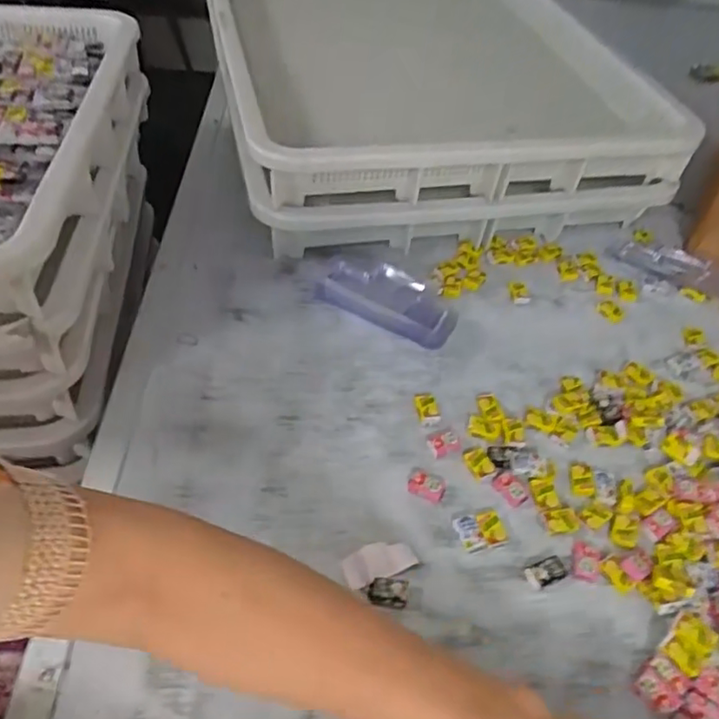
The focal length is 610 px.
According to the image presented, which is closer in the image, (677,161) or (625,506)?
(625,506)

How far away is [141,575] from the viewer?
0.28 meters

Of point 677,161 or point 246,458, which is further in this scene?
point 677,161

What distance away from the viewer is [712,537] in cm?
44.4

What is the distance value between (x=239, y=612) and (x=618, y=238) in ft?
2.14

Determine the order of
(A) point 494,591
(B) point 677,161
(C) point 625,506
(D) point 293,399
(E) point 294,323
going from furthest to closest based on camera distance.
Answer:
1. (B) point 677,161
2. (E) point 294,323
3. (D) point 293,399
4. (C) point 625,506
5. (A) point 494,591

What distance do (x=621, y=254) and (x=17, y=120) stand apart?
0.62m

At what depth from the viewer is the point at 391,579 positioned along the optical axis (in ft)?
1.35

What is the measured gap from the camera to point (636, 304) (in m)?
0.64

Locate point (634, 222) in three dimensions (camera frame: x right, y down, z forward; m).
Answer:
(0.339, -0.168, 0.744)

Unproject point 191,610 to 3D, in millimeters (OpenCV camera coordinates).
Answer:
(-78, 117, 281)

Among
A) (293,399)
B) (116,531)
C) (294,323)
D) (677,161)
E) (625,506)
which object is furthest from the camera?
(677,161)

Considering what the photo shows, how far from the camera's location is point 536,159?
62.2 centimetres

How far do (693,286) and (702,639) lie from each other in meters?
0.40

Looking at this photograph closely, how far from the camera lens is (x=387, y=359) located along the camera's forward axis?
1.834 feet

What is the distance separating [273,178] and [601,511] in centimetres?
40.7

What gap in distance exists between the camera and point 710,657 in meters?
0.38

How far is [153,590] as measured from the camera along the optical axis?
0.913 ft

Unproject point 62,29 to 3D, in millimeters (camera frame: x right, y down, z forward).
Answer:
(-333, -368, 689)

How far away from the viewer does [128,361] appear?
0.53m

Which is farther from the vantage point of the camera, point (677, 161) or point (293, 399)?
point (677, 161)

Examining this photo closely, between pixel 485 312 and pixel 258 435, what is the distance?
0.27m

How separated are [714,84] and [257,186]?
3.007 feet
